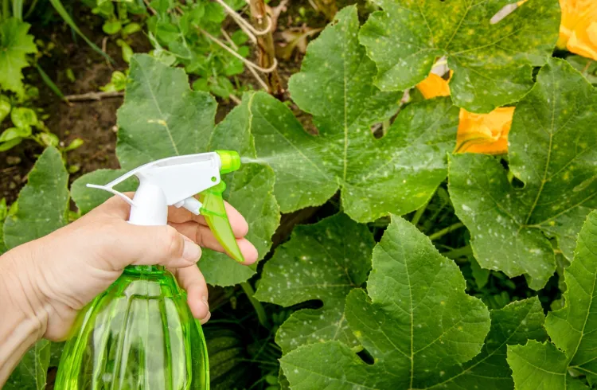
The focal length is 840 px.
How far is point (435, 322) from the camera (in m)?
0.617
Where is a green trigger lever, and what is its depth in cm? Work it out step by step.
Pixel: (219, 208)
Edges: (220, 150), (230, 256)
Span in the image = √((230 − 220)² + (256 − 150)²) = 106 px
Actual span ≈ 7.3 cm
Depth = focal length × actual span ÷ span in the image = 840 × 7.3 ÷ 106 = 57.8 cm
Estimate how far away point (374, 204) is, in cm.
71.0
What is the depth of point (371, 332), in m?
0.632
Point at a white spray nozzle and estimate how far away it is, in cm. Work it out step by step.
Pixel: (168, 185)
Edges: (90, 187), (220, 166)
Span in the image = √((220 − 90)² + (187 − 166)²) = 132 px
Actual span ≈ 8.7 cm
Depth = focal length × actual span ÷ span in the image = 840 × 8.7 ÷ 132 = 55.4 cm
